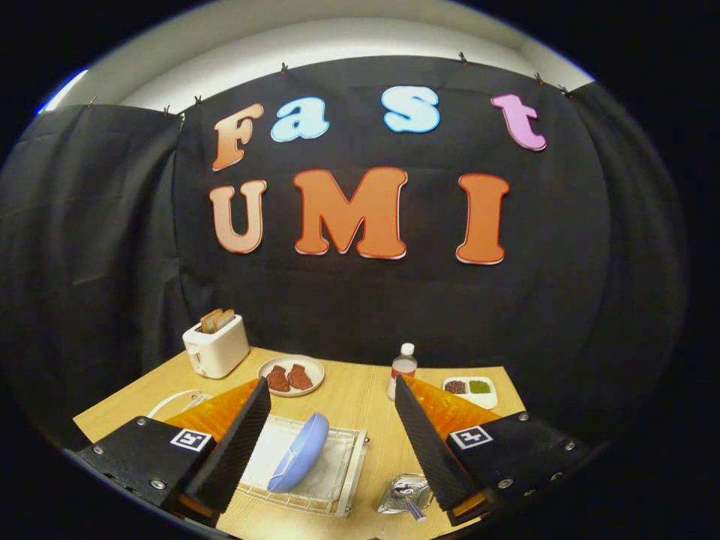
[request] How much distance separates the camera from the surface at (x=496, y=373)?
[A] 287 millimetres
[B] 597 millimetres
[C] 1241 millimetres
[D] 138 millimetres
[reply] [B]
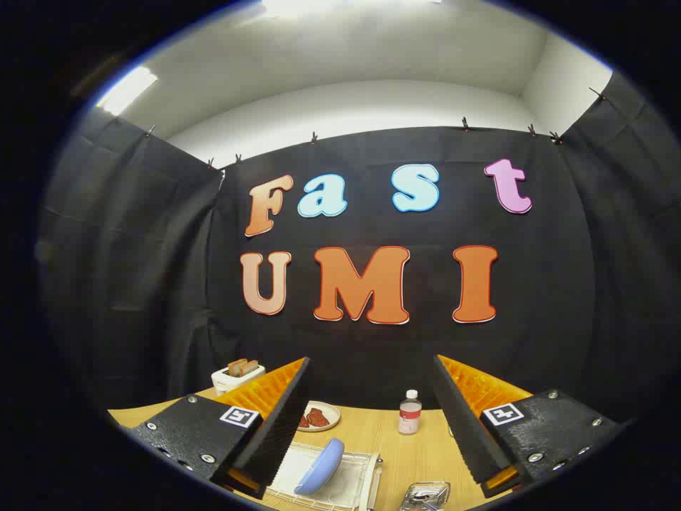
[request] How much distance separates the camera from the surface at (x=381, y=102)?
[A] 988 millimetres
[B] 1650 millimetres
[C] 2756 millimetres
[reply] [A]
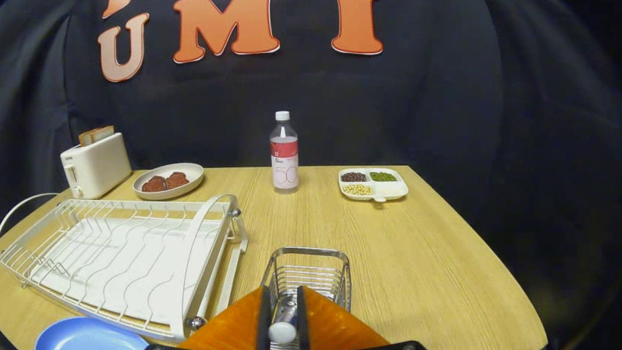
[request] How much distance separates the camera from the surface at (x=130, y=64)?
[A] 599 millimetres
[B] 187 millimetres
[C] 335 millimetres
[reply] [A]
